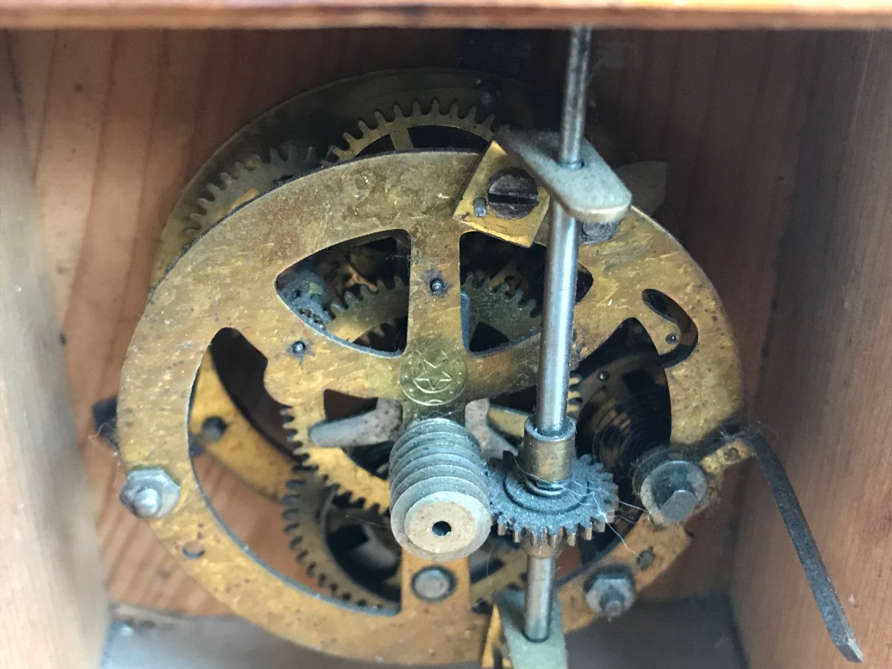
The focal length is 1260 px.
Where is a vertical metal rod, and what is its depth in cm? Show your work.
Location: (559, 317)
Edge pixels: (532, 638), (577, 27)
Size in pixels = √((577 - 532)² + (638 - 27)²) = 613 px
Physical size ≈ 5.8 cm
Distance from the camera = focal length · physical size / size in pixels = 1260 · 5.8 / 613 = 11.9 cm
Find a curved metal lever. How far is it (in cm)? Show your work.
Location: (806, 549)
Edge pixels: (757, 433), (855, 660)
Size in pixels = √((855 - 757)² + (660 - 433)²) = 247 px
Physical size ≈ 2.5 cm
Distance from the camera = focal length · physical size / size in pixels = 1260 · 2.5 / 247 = 12.8 cm
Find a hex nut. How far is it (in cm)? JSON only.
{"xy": [670, 486], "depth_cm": 13.4}
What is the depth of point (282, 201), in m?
0.12
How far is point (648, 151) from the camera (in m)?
0.14
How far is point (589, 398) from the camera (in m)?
0.14
